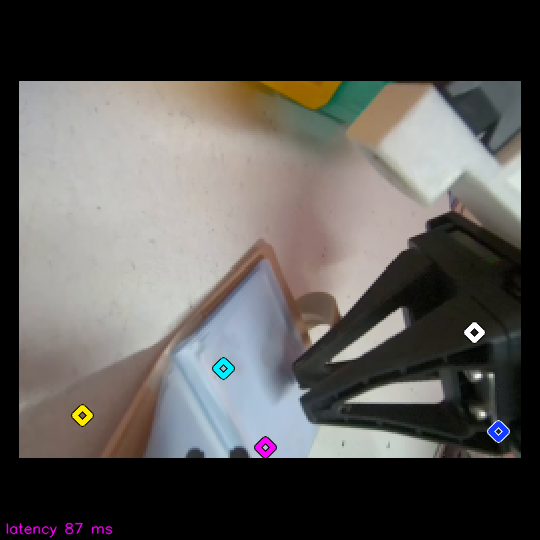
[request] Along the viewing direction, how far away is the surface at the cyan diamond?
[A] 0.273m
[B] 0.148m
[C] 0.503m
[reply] [B] 0.148m
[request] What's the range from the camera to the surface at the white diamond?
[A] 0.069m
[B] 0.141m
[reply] [B] 0.141m
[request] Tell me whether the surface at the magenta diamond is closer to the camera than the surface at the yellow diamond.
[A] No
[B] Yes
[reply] [A] No
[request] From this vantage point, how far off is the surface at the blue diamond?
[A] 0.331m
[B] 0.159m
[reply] [B] 0.159m
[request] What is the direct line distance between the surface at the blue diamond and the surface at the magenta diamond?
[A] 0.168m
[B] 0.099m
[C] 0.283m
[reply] [B] 0.099m
